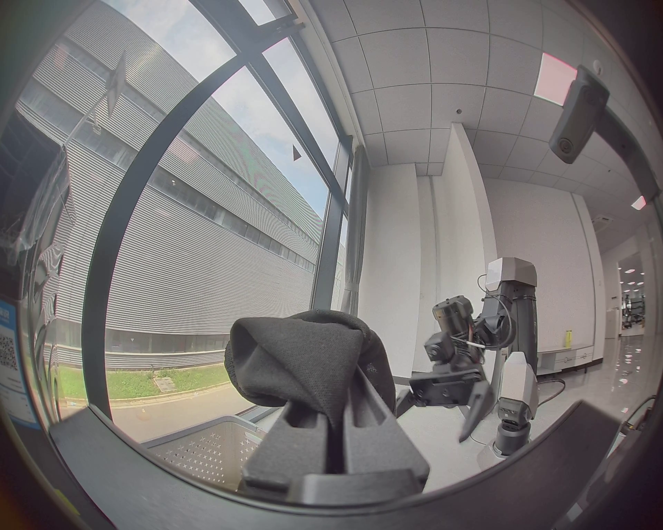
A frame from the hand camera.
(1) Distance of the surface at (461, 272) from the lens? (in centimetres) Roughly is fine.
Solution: I'd say 163 cm.
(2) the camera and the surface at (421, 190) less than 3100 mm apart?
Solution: yes
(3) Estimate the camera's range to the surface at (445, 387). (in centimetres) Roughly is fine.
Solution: About 16 cm.
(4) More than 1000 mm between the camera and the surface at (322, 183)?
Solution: yes
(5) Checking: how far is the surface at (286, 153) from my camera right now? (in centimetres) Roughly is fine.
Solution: 113 cm or so.
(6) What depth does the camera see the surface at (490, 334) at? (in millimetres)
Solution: The depth is 214 mm.
